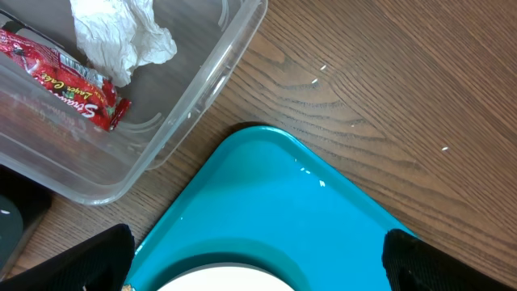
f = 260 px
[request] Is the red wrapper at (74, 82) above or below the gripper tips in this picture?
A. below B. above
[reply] B.
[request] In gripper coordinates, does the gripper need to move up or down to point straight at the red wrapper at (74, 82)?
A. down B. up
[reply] B.
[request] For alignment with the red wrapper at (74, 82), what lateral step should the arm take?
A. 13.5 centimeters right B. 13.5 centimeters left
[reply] B.
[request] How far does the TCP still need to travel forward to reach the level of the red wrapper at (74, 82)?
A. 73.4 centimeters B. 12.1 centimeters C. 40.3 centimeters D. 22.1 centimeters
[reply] B.
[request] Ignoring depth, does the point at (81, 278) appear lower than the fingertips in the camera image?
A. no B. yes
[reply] B.
